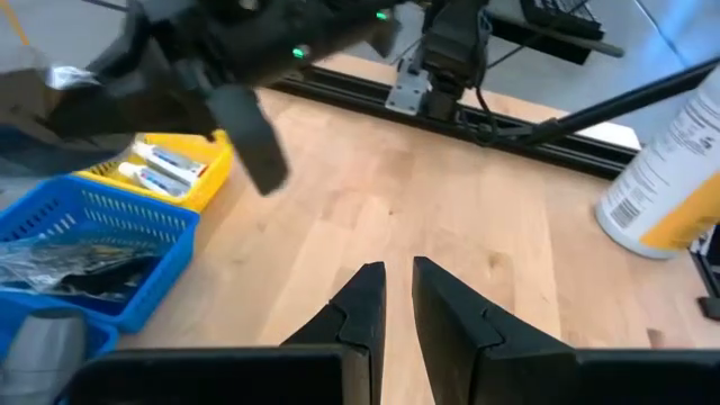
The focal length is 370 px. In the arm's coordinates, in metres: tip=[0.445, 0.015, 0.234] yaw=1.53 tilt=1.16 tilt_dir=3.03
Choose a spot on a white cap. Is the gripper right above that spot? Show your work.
White cap: at (128, 169)
Spot straight below the gripper: below the picture
Error right in the picture ~ -0.247 m
Error up in the picture ~ 0.253 m
Picture right, in the arm's axes = (cos(yaw), sin(yaw)) = (cos(1.53), sin(1.53)) = (0.041, 0.999)
Picture up, in the arm's axes = (-sin(yaw), cos(yaw)) = (-0.999, 0.041)
Move = error right * picture right + error up * picture up = -0.247 * (0.041, 0.999) + 0.253 * (-0.999, 0.041) = (-0.263, -0.236) m
Target = tip + move = (0.445, 0.015) + (-0.263, -0.236) = (0.182, -0.221) m
Length of the move = sqrt((-0.263)**2 + (-0.236)**2) = 0.353 m
Lined up (within 0.02 m)? 0.353 >= 0.02, so no
